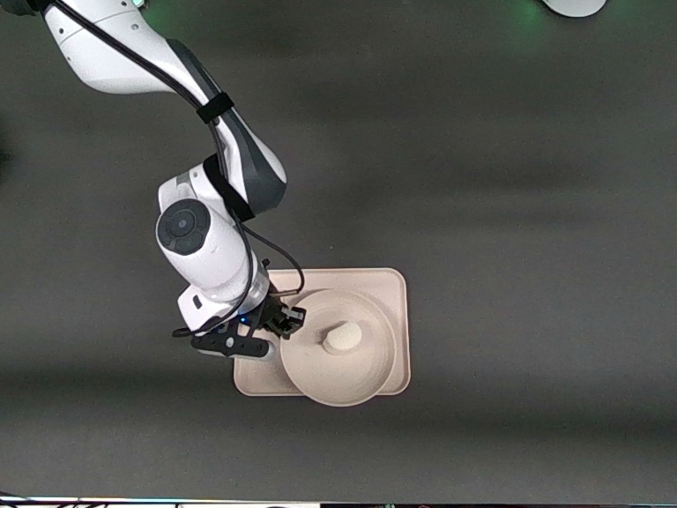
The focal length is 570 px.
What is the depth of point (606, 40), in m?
1.200
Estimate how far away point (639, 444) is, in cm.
93.6
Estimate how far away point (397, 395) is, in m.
0.973
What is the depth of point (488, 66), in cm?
119.3
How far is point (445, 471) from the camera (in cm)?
93.5
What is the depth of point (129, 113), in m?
1.190
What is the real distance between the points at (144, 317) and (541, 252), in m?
0.733
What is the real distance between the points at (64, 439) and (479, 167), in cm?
88.8
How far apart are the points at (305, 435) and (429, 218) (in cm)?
44.3
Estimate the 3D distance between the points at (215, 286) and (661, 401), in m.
0.772
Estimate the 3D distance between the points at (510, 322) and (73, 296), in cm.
79.4
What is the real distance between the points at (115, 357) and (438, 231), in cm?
62.5
